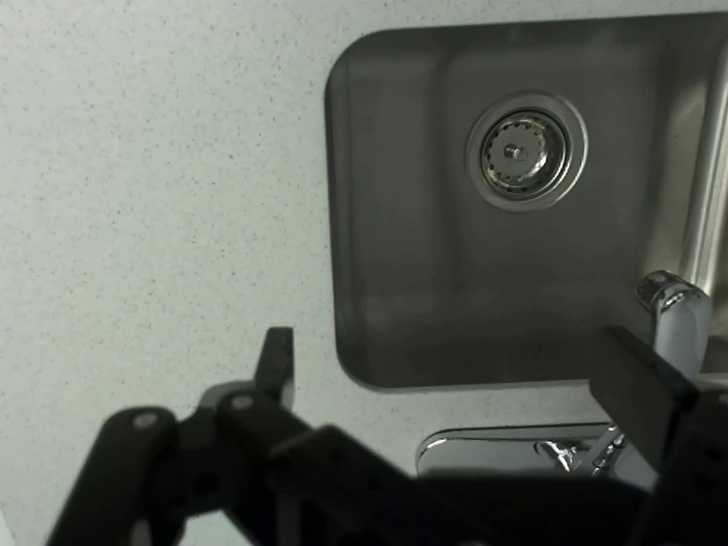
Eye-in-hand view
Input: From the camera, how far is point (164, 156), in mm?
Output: 370 mm
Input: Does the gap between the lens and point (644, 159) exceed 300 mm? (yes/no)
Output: yes
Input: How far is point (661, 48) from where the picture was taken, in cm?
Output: 50.4 cm
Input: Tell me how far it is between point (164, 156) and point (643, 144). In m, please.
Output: 0.433 m
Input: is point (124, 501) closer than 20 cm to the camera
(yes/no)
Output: yes
